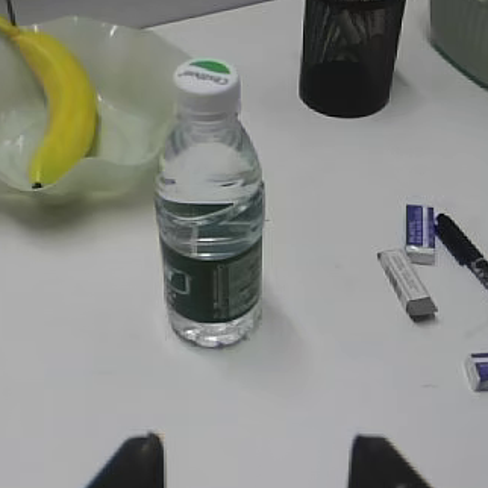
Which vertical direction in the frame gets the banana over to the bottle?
down

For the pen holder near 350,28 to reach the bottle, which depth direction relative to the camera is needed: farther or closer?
closer

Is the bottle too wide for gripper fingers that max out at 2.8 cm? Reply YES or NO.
YES

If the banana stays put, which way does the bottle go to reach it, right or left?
left

